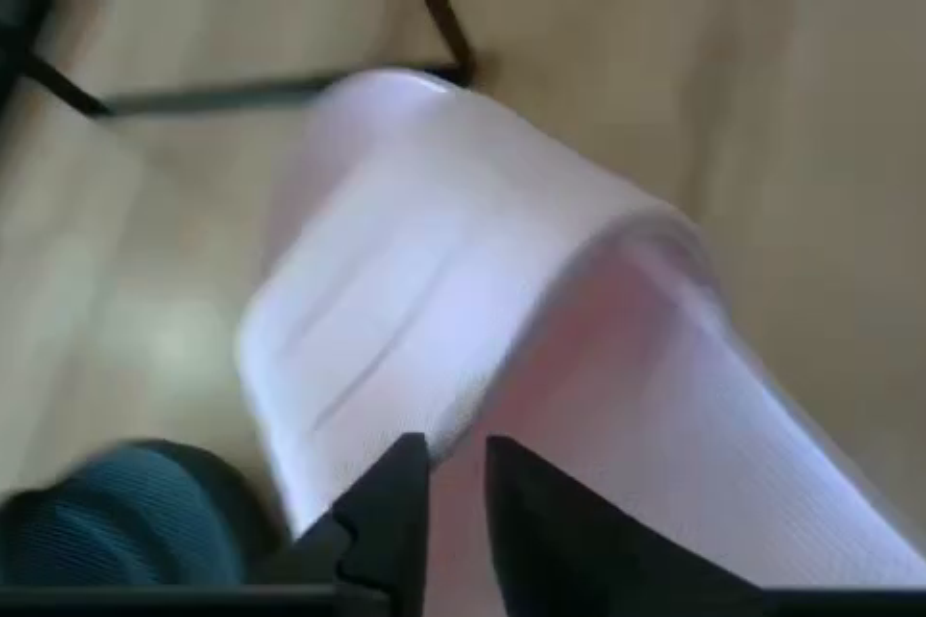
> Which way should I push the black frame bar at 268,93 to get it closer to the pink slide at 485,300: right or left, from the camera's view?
right
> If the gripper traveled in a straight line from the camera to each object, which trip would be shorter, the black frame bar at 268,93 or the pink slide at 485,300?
the pink slide
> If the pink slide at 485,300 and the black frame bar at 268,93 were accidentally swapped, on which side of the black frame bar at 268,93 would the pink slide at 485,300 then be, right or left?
left
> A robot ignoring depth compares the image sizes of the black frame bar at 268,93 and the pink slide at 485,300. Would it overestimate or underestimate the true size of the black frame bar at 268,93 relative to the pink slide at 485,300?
underestimate
